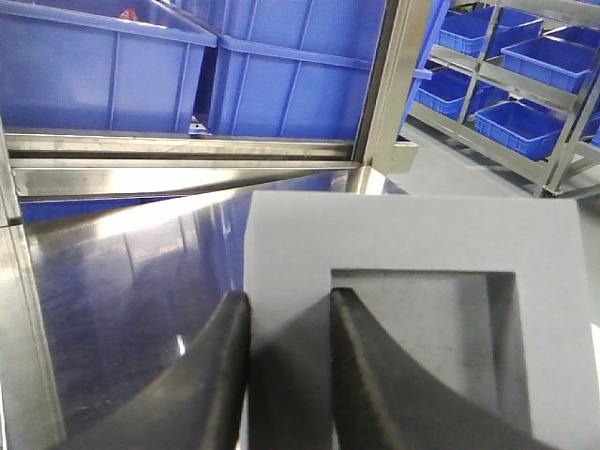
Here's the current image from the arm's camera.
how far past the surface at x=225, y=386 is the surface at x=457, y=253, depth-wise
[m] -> 0.050 metres
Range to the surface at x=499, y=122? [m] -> 2.978 metres
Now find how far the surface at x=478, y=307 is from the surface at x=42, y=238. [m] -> 0.558 metres
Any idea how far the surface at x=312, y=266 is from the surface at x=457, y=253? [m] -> 0.040 metres
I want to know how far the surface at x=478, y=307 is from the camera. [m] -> 0.133 metres
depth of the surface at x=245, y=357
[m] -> 0.105 metres
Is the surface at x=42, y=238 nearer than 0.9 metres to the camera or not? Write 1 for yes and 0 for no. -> 1
